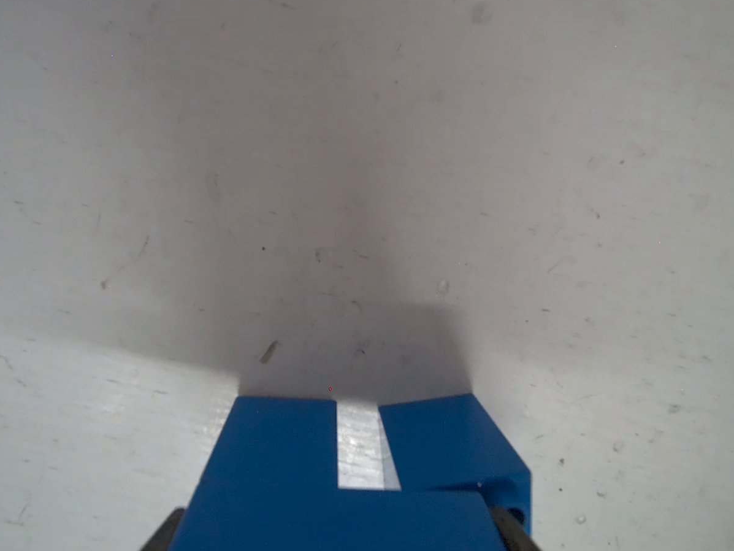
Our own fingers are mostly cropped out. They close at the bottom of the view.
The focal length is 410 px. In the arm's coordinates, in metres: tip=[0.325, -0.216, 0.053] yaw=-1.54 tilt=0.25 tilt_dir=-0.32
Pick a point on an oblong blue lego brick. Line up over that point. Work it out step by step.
Oblong blue lego brick: pixel (334, 539)
Where the gripper would land: (323, 428)
Error right in the image ≈ -0.002 m
Error up in the image ≈ 0.011 m (measured in the arm's xy plane; from this camera angle, the point appears below the landing spot)
Image right, in the arm's axes = (cos(yaw), sin(yaw)) = (cos(-1.54), sin(-1.54)) = (0.031, -1.000)
Image up, in the arm's axes = (-sin(yaw), cos(yaw)) = (1.000, 0.031)
Move = error right × image right + error up × image up = -0.002 × (0.031, -1.000) + 0.011 × (1.000, 0.031) = (0.011, 0.002) m
Target = tip + move = (0.325, -0.216) + (0.011, 0.002) = (0.336, -0.214) m
Distance to move = √(0.011² + 0.002²) = 0.011 m
Lined up to begin with (within 0.02 m)? 0.011 < 0.02, so yes
